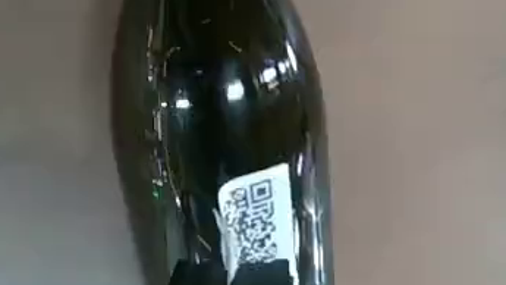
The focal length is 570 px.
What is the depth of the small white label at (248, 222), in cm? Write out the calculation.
Physical size ≈ 2.7 cm
Endpoints: (219, 225), (292, 218)
Size in the image = √((292 - 219)² + (225 - 218)²) = 73 px
Depth = focal length · physical size / size in the image = 570 · 2.7 / 73 = 21.1 cm
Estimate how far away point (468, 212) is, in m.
0.368
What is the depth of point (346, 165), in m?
0.316
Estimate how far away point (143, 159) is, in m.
0.205
